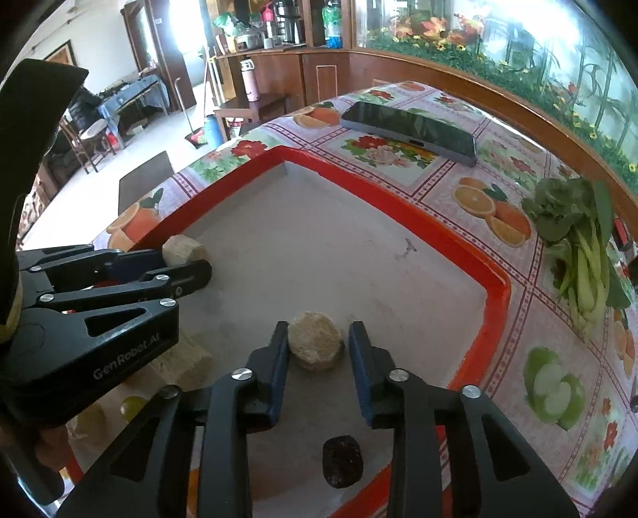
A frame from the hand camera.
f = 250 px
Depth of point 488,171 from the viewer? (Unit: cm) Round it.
21 centimeters
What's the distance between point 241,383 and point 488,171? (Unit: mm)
292 millimeters
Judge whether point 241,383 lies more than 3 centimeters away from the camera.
Yes
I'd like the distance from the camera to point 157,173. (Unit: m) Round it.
0.73 meters
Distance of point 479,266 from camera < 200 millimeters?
Yes
